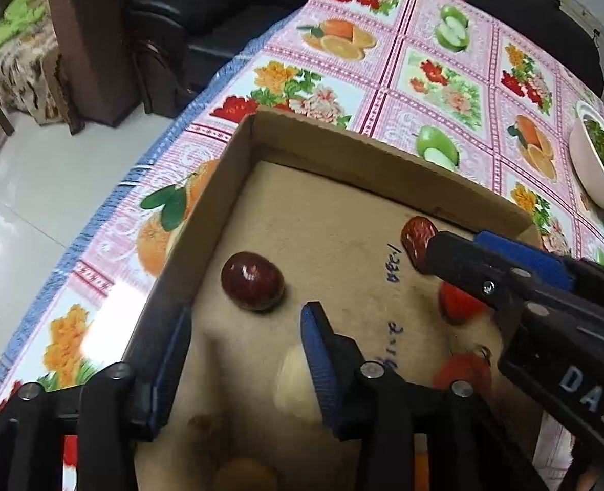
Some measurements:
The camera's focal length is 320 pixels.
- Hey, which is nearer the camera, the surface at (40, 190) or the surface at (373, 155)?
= surface at (373, 155)
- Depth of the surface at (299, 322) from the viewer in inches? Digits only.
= 6.0
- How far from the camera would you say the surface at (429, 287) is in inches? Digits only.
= 6.8
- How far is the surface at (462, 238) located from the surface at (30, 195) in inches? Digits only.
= 58.0
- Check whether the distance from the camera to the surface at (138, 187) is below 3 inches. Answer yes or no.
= no
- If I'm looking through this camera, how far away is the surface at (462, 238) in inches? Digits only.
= 4.8
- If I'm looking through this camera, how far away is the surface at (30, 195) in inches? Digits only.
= 37.5
